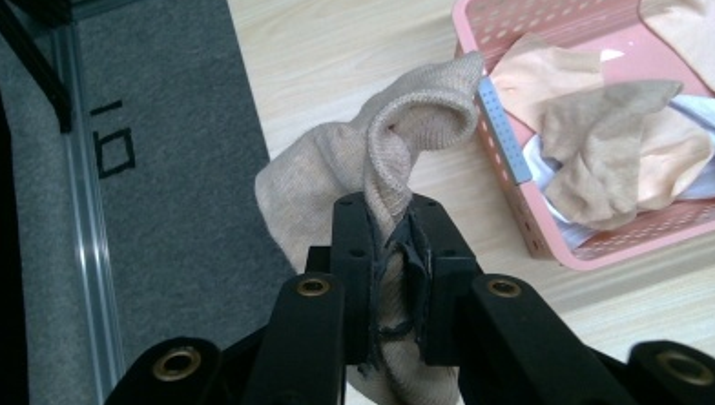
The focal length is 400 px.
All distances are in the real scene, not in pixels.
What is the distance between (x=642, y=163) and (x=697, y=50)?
0.416 feet

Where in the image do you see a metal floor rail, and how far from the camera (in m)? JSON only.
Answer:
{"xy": [86, 243], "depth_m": 1.061}

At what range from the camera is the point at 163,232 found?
1048 millimetres

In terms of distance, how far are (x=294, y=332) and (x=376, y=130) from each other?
5.8 centimetres

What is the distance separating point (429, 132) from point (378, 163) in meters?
0.020

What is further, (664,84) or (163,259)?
(163,259)

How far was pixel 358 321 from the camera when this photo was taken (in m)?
0.082

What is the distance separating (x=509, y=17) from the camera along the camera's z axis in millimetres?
329

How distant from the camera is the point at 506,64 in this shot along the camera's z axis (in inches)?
13.91

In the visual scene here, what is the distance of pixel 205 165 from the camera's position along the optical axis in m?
1.072

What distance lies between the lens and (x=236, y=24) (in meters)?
0.404

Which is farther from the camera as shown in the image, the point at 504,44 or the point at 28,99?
the point at 28,99

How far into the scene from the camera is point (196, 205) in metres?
1.053

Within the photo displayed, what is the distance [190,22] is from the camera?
1163mm

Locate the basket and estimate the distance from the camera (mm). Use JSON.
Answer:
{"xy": [549, 234], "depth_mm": 256}

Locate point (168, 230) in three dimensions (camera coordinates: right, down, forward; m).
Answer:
(-0.505, 0.076, 1.047)

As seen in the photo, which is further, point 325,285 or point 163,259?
point 163,259

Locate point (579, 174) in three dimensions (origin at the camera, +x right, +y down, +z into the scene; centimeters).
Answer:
(17.1, -2.2, 30.7)

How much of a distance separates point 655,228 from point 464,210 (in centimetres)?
13.6
